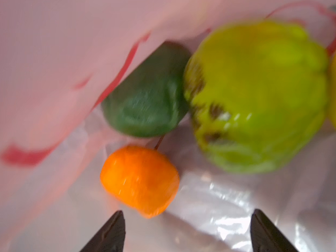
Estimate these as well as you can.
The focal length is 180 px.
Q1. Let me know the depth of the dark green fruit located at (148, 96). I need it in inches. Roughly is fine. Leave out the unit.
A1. 5

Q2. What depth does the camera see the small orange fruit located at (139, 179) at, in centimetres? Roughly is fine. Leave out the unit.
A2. 13

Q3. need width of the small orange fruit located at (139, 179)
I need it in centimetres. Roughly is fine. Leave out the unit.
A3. 6

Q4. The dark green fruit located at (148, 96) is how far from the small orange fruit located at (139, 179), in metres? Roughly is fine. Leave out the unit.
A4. 0.05

